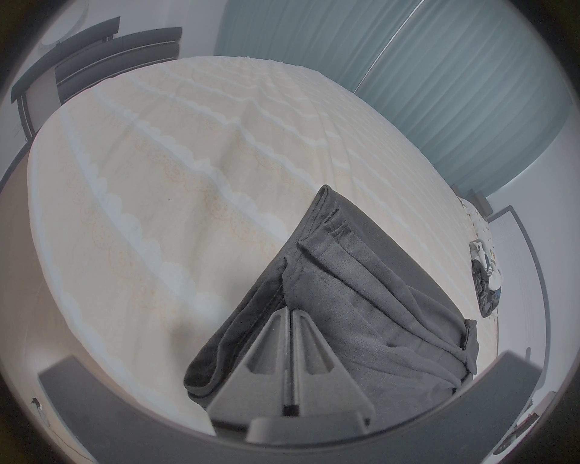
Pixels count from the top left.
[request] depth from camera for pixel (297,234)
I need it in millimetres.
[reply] 127 mm
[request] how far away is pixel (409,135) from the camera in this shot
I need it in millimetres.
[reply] 1065 mm
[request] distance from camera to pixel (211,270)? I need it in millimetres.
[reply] 94 mm
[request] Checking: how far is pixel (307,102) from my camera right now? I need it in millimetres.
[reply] 277 mm
